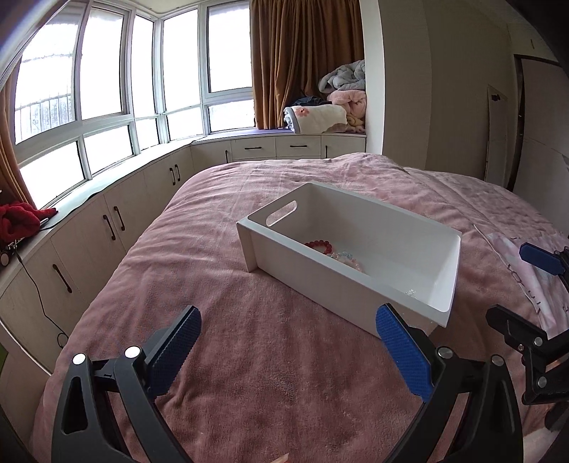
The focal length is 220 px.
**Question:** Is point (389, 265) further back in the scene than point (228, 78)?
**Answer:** No

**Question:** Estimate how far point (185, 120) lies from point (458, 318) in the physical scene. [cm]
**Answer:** 267.2 cm

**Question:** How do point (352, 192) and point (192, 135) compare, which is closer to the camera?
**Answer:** Point (352, 192)

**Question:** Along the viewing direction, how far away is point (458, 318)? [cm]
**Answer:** 23.7 cm

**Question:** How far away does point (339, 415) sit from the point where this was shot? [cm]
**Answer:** 17.3 cm

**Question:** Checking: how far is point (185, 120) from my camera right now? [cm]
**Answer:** 196.3 cm

